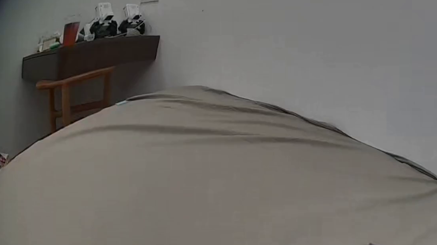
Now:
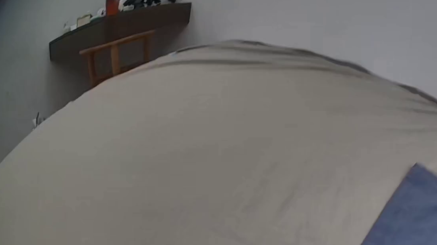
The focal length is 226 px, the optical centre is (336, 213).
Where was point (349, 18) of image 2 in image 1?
[330, 68]
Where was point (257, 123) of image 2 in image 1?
out of view
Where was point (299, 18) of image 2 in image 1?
[272, 66]
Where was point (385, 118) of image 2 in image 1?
[365, 232]
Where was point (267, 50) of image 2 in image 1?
[229, 105]
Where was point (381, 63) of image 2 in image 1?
[363, 125]
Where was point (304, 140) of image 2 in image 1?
out of view
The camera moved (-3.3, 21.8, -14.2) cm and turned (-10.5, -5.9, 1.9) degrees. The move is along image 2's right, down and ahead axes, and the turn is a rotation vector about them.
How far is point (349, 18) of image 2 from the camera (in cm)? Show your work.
Match in image 1: (330, 68)
Lens distortion: too large to triangulate
Depth by eye ≈ 83.2 cm
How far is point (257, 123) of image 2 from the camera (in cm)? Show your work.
Match in image 1: out of view, so can't triangulate
Depth by eye ≈ 38.1 cm
